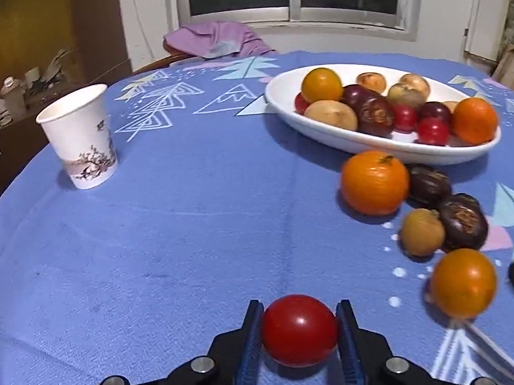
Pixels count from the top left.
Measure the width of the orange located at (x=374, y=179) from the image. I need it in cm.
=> 4.5 cm
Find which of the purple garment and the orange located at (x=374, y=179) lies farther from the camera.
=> the purple garment
